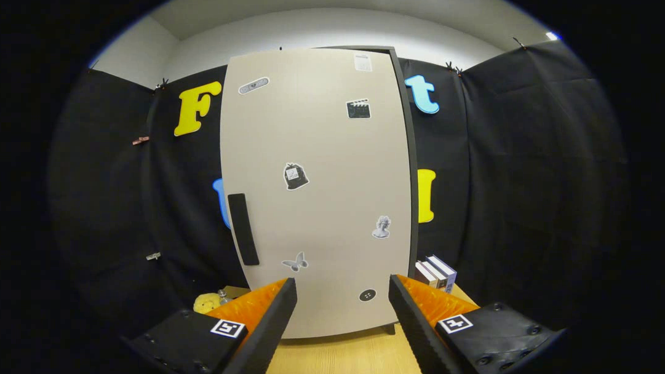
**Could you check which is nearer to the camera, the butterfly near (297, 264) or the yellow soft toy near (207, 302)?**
the butterfly

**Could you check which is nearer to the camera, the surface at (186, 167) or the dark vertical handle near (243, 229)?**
the dark vertical handle near (243, 229)

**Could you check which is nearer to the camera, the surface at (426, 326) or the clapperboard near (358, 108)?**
the surface at (426, 326)

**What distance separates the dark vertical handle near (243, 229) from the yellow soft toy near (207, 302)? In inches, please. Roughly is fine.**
23in

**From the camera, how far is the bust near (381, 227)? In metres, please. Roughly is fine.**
0.35m

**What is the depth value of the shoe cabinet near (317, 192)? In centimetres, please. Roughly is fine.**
33cm

